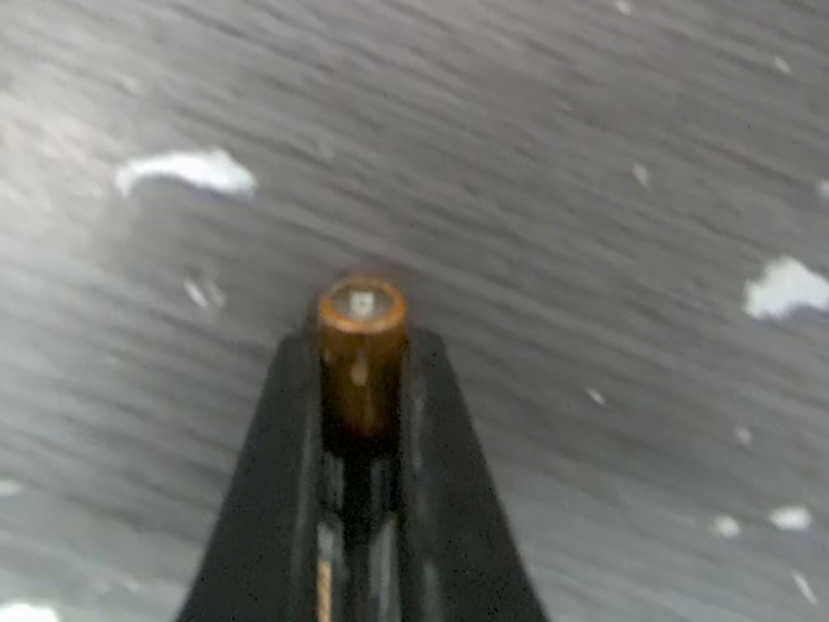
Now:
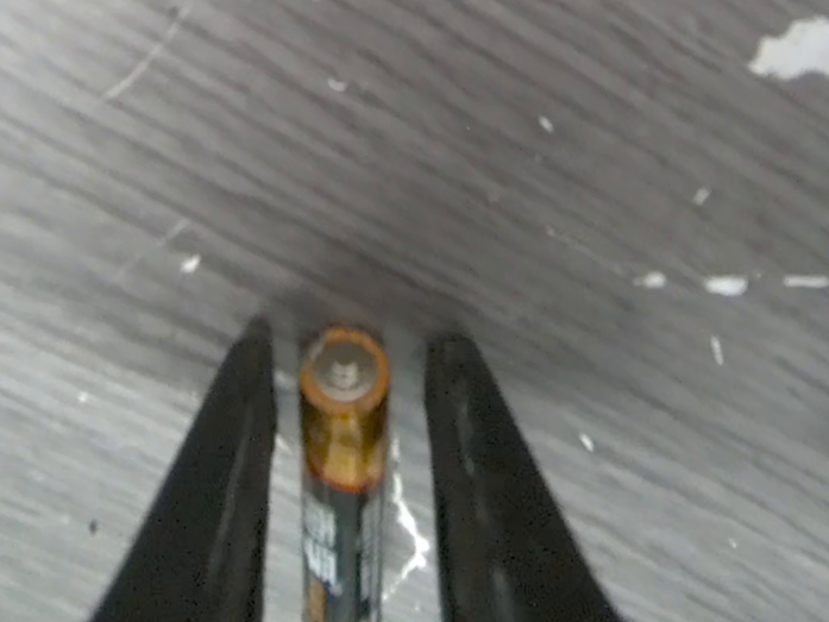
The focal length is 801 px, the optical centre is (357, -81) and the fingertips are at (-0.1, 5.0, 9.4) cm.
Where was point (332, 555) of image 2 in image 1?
out of view
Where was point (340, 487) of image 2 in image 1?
out of view
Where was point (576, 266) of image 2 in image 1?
[657, 528]
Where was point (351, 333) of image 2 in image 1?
out of view
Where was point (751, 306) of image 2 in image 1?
[820, 534]
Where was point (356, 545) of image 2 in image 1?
out of view
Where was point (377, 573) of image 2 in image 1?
out of view
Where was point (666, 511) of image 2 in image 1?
out of view
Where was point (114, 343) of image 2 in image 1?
out of view
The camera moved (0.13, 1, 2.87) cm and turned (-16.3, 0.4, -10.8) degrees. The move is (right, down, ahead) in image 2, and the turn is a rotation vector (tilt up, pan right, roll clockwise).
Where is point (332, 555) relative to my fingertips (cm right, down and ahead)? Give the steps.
In image 1: out of view, so can't triangulate
Estimated depth ~ 9.4 cm
Right of the camera ~ -0.3 cm
Down from the camera ~ 7.0 cm
From the fingertips = (right, down, depth) - fingertips = (-0.3, 7.0, 9.4) - (-0.1, 5.0, 9.4) = (-0.2, 2.0, 0.0) cm
If I closed now, would that point be between the fingertips? maybe
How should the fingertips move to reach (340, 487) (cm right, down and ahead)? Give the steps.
In image 1: out of view, so can't triangulate
Estimated depth ~ 9.1 cm
Right of the camera ~ -0.2 cm
Down from the camera ~ 6.1 cm
From the fingertips = (right, down, depth) - fingertips = (-0.2, 6.1, 9.1) - (-0.1, 5.0, 9.4) = (-0.1, 1.1, -0.3) cm
If I closed now, would that point be between the fingertips? yes
